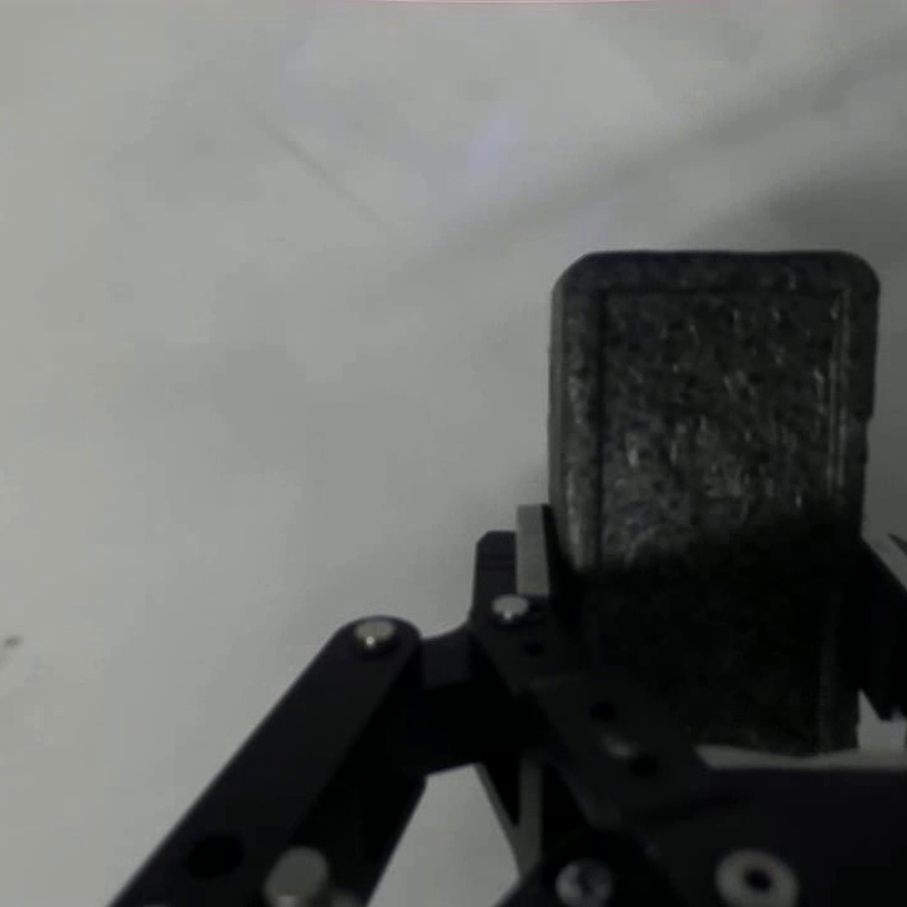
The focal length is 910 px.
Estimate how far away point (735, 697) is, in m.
0.15
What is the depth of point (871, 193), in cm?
31.9
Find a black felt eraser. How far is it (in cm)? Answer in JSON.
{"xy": [709, 342], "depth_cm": 14.2}
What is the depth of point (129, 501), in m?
0.18
